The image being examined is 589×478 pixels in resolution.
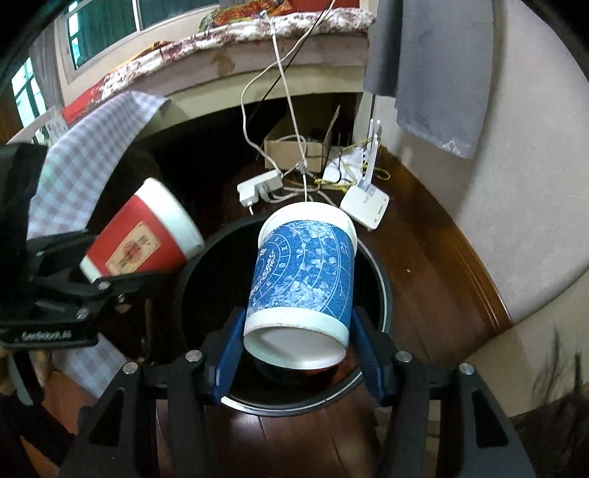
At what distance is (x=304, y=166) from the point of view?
23.95 inches

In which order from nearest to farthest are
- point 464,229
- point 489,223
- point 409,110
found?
point 409,110 → point 489,223 → point 464,229

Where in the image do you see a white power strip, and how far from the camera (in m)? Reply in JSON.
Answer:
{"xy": [261, 185], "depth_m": 0.635}

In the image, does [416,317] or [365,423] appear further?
[416,317]

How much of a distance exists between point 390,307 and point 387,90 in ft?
1.487

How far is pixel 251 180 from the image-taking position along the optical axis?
2.107 ft

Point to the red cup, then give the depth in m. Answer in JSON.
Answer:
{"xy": [144, 235], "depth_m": 0.120}

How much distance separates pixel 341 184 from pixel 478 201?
396mm

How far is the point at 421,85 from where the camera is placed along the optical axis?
234mm

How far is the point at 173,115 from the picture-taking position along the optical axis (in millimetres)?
488

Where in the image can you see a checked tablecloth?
(88, 154)

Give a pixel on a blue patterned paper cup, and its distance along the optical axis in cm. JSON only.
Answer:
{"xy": [305, 276], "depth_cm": 10.5}

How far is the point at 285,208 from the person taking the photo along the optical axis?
142 mm

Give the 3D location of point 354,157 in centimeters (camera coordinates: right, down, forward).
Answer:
(20.1, -33.8, 72.6)

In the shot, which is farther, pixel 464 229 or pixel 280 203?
pixel 280 203

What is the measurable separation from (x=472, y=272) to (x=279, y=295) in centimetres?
56.3

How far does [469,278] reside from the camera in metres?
0.447

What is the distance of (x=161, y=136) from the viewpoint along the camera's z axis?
0.658m

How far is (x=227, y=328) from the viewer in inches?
3.74

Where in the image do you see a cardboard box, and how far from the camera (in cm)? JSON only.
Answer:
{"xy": [294, 146], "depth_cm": 66.1}

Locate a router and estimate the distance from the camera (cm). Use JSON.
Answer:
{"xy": [364, 205], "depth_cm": 58.2}

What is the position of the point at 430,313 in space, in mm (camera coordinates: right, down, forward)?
(302, 137, 438)

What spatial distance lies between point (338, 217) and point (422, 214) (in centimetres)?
56.9
